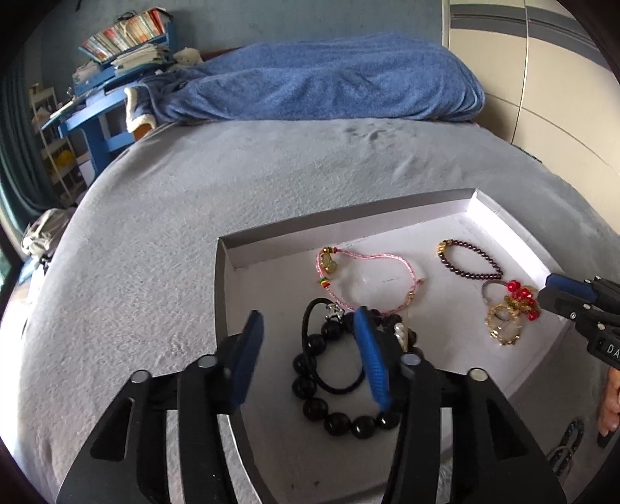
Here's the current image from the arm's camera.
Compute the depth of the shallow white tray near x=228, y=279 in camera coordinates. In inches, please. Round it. approximately 7 inches
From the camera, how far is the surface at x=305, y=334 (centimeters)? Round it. approximately 15 centimeters
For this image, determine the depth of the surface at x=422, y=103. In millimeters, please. approximately 648 millimeters
